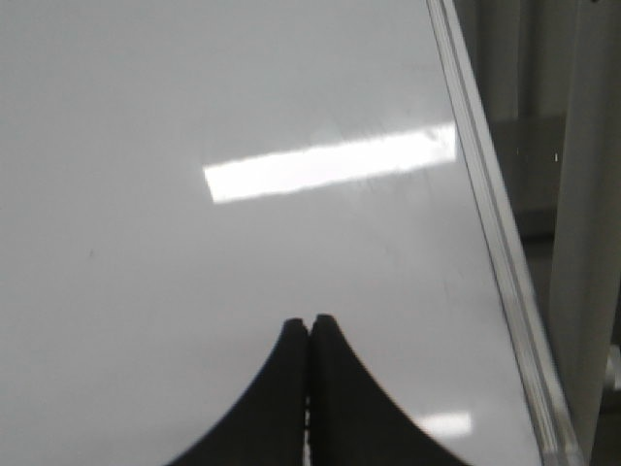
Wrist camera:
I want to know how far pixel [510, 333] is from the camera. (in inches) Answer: 11.0
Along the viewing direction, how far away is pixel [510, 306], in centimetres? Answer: 28.5
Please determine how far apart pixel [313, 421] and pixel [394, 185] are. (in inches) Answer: 10.1
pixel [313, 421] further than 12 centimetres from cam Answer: no
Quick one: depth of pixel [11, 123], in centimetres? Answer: 33.0
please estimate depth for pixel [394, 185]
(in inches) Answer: 12.8
